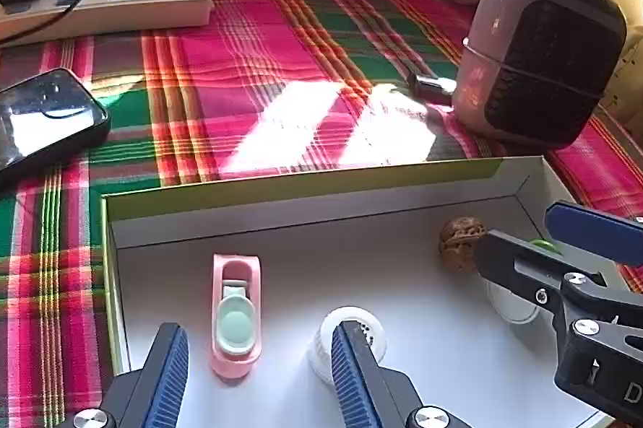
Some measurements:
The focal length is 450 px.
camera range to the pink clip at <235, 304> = 15.7 cm
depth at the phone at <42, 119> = 22.3 cm
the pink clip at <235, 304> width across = 1.7 cm
